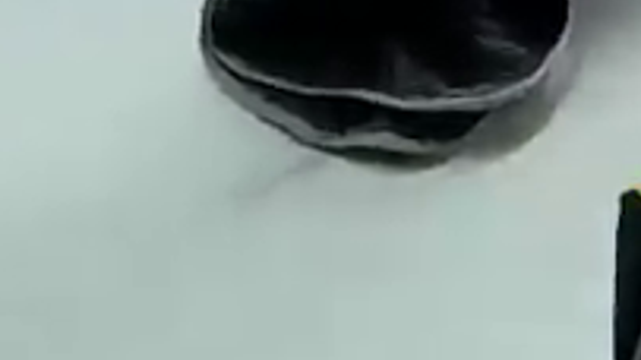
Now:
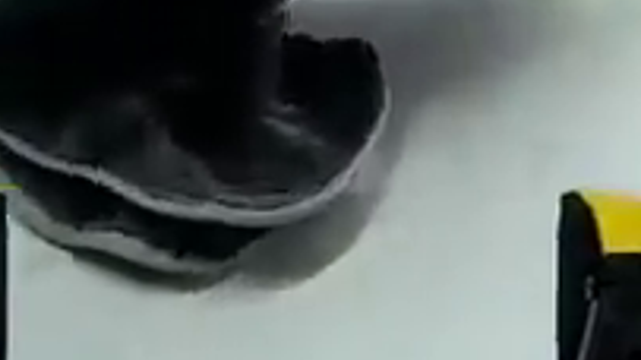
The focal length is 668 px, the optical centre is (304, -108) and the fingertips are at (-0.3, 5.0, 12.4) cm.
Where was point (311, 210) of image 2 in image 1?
[518, 94]
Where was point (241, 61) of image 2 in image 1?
out of view
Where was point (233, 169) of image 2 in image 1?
[456, 75]
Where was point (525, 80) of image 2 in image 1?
out of view
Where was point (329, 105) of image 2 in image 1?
[530, 16]
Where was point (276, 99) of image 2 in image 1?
[486, 22]
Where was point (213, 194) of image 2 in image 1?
[443, 92]
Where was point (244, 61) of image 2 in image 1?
out of view
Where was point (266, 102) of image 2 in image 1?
[479, 25]
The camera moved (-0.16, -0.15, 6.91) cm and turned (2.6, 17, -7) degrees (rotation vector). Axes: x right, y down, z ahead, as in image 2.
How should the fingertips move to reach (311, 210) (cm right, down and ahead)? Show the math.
Same point in image 1: (518, 94)
Lens distortion: too large to triangulate
Depth by eye ~ 19.1 cm
Right of the camera ~ 0.2 cm
Down from the camera ~ 9.9 cm
From the fingertips = (right, down, depth) - fingertips = (0.2, 9.9, 19.1) - (-0.3, 5.0, 12.4) = (0.5, 4.9, 6.7) cm
If I closed now, would that point be between the fingertips? no
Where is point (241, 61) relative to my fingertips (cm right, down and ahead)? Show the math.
Same point in image 1: out of view, so can't triangulate
Depth by eye ~ 27.3 cm
Right of the camera ~ -2.6 cm
Down from the camera ~ 7.1 cm
From the fingertips = (right, down, depth) - fingertips = (-2.6, 7.1, 27.3) - (-0.3, 5.0, 12.4) = (-2.3, 2.1, 14.9) cm
If I closed now, would that point be between the fingertips? no
